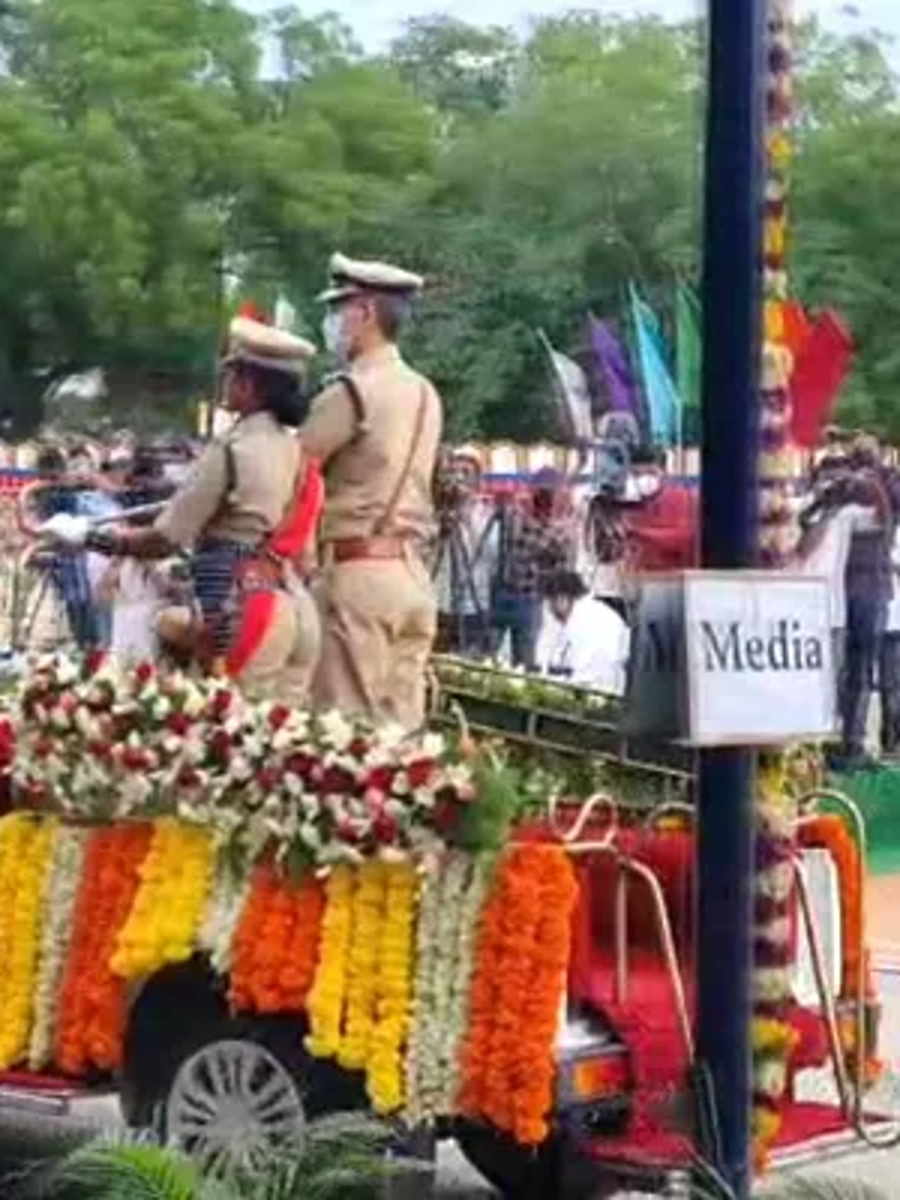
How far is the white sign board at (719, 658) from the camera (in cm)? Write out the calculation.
Edges: (629, 658), (837, 658)
Actual size ≈ 32.8 cm
Size in pixels = 837 − 629 = 208 px
Focal length ≈ 3610 px
Depth = focal length × actual size / size in pixels = 3610 × 32.8 / 208 = 569.3 cm
